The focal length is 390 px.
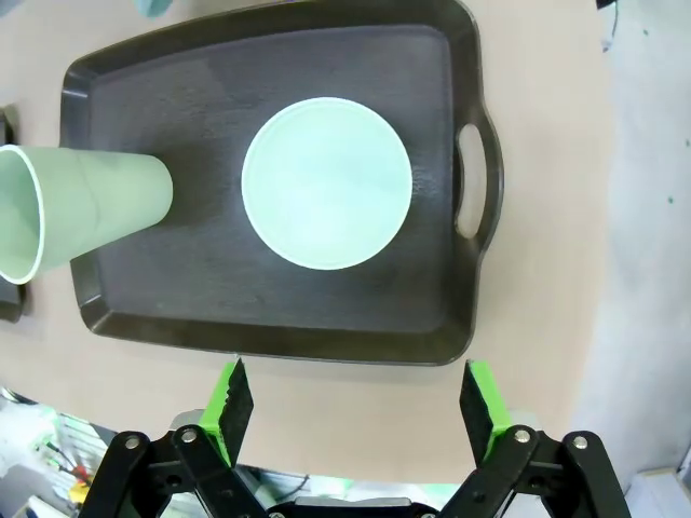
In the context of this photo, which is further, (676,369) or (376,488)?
(676,369)

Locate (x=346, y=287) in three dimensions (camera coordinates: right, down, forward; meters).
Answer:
(-0.004, 0.017, 0.321)

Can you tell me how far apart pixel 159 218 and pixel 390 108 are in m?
0.219

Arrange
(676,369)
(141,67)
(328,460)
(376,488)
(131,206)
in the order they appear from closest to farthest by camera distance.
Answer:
(131,206) → (141,67) → (328,460) → (376,488) → (676,369)

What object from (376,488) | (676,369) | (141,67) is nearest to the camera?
(141,67)

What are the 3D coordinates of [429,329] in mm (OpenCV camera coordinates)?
(65, 52, 321)

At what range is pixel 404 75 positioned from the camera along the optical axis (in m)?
0.274

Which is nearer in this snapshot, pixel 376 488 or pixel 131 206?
pixel 131 206

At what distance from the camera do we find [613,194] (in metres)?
1.067

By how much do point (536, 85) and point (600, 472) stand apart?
0.282 meters

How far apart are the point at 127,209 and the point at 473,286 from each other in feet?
0.878

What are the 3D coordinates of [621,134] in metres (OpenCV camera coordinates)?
(0.879, -0.432, 1.012)

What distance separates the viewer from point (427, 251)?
30.5 cm

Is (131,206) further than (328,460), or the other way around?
(328,460)

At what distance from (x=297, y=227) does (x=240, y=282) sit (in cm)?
9.1

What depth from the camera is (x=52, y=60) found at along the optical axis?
31.2 centimetres

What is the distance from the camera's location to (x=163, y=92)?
0.989 ft

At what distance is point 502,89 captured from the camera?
0.268 m

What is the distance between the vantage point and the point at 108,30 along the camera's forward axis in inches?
11.65

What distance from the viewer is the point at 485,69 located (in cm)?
26.6

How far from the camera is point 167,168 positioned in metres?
0.318

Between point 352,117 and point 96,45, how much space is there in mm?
302

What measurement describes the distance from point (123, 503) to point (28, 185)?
0.887 ft
